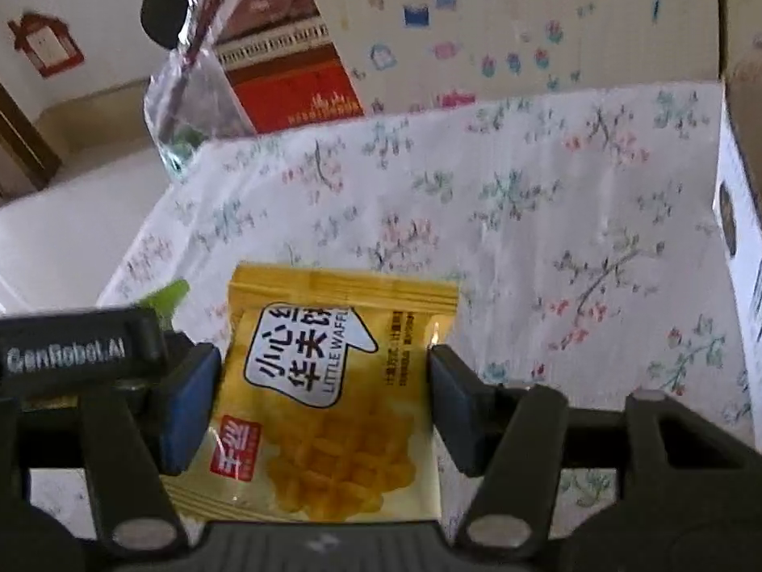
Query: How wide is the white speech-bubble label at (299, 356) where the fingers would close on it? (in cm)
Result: 2.3 cm
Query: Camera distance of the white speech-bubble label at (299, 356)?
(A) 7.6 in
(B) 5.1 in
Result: B
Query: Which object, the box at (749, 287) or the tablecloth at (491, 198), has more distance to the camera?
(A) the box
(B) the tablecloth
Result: B
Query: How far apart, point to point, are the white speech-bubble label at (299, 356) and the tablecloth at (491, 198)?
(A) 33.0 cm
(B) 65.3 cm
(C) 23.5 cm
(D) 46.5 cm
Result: C
